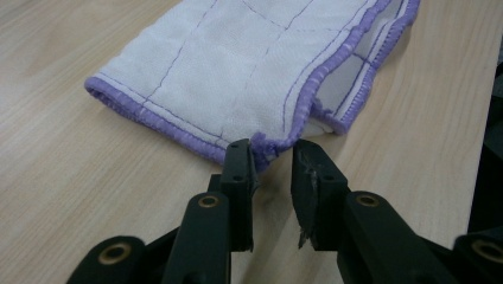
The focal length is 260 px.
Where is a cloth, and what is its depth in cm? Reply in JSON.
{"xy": [252, 69], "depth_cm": 12.2}
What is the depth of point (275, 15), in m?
0.147
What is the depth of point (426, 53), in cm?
15.6
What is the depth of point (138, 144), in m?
0.129
